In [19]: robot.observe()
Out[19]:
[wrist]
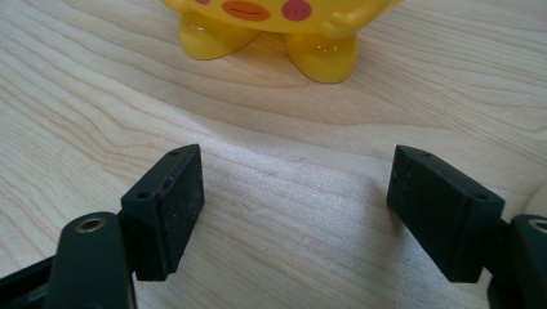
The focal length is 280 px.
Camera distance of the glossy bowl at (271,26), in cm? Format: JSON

{"estimate_cm": 10.3}

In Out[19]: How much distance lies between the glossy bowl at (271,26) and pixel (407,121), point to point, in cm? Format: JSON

{"estimate_cm": 7.0}

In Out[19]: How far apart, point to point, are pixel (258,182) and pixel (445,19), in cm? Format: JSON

{"estimate_cm": 14.0}

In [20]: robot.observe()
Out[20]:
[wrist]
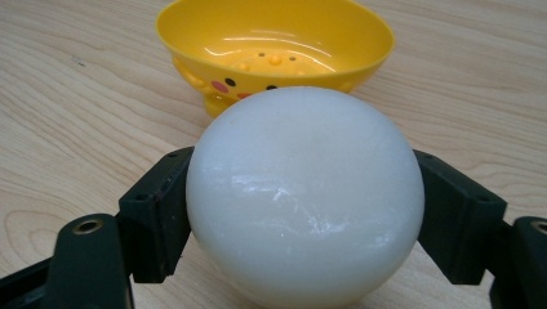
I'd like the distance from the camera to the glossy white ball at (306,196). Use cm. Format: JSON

{"estimate_cm": 6.6}

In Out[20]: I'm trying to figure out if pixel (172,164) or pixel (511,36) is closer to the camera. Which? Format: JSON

{"estimate": "pixel (172,164)"}

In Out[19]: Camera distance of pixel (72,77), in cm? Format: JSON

{"estimate_cm": 13.3}

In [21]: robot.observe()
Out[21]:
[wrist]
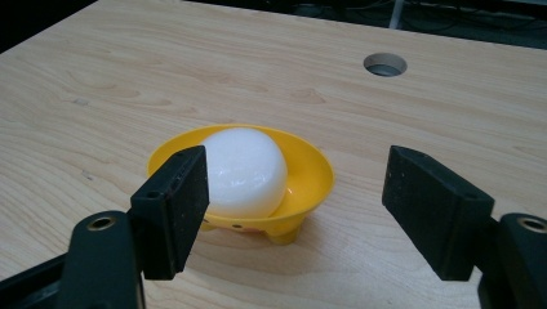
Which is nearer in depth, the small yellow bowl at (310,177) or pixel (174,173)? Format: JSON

{"estimate": "pixel (174,173)"}

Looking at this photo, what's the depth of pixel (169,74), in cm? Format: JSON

{"estimate_cm": 35.8}

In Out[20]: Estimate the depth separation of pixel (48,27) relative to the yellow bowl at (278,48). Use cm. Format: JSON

{"estimate_cm": 6.1}

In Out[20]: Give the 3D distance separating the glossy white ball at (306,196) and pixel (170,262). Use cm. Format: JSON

{"estimate_cm": 3.9}

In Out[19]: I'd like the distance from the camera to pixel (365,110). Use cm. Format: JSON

{"estimate_cm": 12.4}

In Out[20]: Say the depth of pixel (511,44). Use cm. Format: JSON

{"estimate_cm": 21.4}

